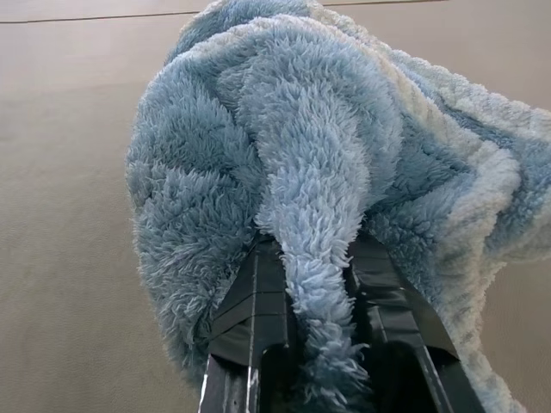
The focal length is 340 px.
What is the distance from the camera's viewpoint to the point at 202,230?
0.273ft

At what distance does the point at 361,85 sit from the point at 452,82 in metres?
0.051

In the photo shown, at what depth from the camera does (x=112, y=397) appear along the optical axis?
4.81 inches

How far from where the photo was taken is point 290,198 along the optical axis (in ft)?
0.228

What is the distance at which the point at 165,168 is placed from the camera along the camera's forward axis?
0.088 meters

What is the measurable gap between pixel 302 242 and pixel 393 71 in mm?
53

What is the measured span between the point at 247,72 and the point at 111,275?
0.106 meters

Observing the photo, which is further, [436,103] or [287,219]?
[436,103]

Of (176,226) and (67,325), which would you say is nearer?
(176,226)

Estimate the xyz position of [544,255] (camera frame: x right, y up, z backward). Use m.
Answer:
(0.073, -0.013, -0.090)

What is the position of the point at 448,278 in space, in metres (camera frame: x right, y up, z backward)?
(0.043, -0.018, -0.082)

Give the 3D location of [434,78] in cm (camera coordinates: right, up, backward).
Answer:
(5.5, 4.3, -11.2)

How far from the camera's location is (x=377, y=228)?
9.0cm

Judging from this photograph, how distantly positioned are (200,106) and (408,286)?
0.067m

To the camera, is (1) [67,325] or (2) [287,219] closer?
(2) [287,219]

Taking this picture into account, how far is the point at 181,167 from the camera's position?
0.088 m

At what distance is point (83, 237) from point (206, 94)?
101mm

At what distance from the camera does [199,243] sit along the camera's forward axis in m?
0.082

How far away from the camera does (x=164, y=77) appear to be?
3.80 inches

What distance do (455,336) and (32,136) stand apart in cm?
21.0

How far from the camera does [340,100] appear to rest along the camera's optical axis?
0.077 metres
